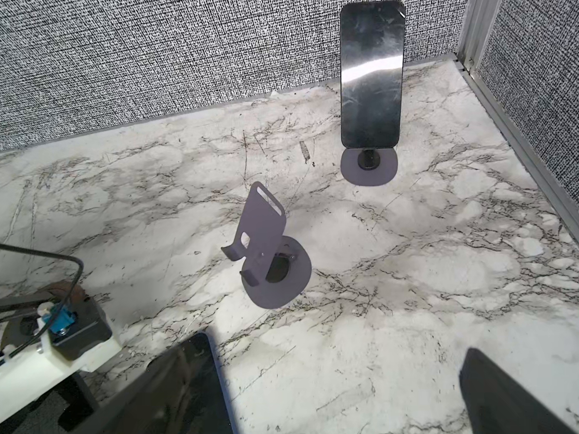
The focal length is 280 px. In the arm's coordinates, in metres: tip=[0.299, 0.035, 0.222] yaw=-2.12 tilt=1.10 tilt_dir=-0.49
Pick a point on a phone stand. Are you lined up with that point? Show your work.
Phone stand: at (368, 167)
Spot straight below the gripper: (354, 406)
Offset right in the picture ≈ 0.034 m
Offset up in the picture ≈ 0.272 m
Picture right, in the arm's axes = (cos(yaw), sin(yaw)) = (cos(-2.12), sin(-2.12)) = (-0.522, -0.853)
Picture up, in the arm's axes = (-sin(yaw), cos(yaw)) = (0.853, -0.522)
Move = offset right × picture right + offset up × picture up = 0.034 × (-0.522, -0.853) + 0.272 × (0.853, -0.522) = (0.214, -0.171) m
New position = tip + move = (0.299, 0.035) + (0.214, -0.171) = (0.513, -0.136) m
Length of the move = √(0.214² + (-0.171)²) = 0.274 m
Lined up (within 0.02 m)? 0.274 ≥ 0.02, so no
